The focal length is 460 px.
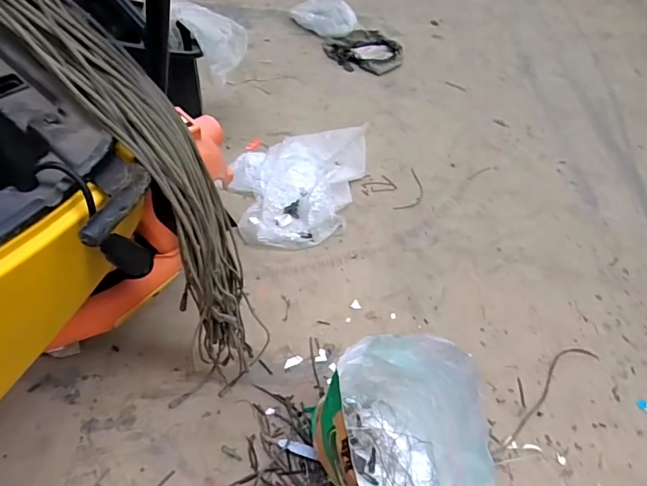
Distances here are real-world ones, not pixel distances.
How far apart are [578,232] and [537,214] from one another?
106mm

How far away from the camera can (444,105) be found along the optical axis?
1463 mm

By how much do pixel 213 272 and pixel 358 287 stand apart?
1.725 ft

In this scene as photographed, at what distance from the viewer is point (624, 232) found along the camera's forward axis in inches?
46.32

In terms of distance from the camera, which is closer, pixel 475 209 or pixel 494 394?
pixel 494 394

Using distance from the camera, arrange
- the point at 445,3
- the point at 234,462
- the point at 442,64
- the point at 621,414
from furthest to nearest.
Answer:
the point at 445,3, the point at 442,64, the point at 621,414, the point at 234,462

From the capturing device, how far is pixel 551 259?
110.2 cm

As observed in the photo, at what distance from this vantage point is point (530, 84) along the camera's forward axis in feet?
5.497

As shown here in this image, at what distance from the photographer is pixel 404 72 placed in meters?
1.638

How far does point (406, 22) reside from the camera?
1.928 m

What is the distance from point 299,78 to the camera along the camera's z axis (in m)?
1.627

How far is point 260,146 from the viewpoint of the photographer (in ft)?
4.294

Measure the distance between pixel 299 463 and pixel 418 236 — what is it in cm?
58.9

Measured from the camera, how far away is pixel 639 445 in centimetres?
80.7

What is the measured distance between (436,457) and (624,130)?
1307 mm

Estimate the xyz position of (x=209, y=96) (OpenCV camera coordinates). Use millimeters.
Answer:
(-352, -451, 1412)

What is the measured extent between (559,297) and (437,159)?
0.510 meters

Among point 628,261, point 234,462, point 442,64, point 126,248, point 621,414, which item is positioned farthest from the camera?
point 442,64

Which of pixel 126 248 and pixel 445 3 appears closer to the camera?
pixel 126 248

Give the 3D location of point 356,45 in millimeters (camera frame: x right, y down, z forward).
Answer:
(125, -740, 1719)

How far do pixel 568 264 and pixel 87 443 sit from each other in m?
1.064

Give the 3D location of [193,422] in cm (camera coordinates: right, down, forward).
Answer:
(-22.3, 30.8, 78.7)

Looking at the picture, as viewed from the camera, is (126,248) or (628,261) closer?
(126,248)
